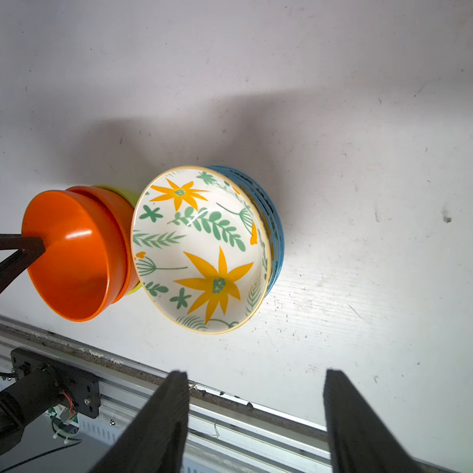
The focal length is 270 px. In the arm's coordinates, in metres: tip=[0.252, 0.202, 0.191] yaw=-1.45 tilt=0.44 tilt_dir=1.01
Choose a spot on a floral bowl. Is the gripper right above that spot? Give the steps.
Floral bowl: pixel (203, 249)
Going straight down, the gripper lands at: (318, 255)
Gap right in the picture: about -0.101 m
Gap up in the picture: about 0.007 m
Picture right, in the arm's axes = (cos(yaw), sin(yaw)) = (cos(-1.45), sin(-1.45)) = (0.121, -0.993)
Picture up, in the arm's axes = (-sin(yaw), cos(yaw)) = (0.993, 0.121)
Move = gap right * picture right + gap up * picture up = -0.101 * (0.121, -0.993) + 0.007 * (0.993, 0.121) = (-0.005, 0.101) m
Goal = tip + move = (0.252, 0.202) + (-0.005, 0.101) = (0.247, 0.303) m
Length of the move = sqrt((-0.005)^2 + 0.101^2) = 0.101 m
Lined up (within 0.02 m)? 0.101 >= 0.02, so no
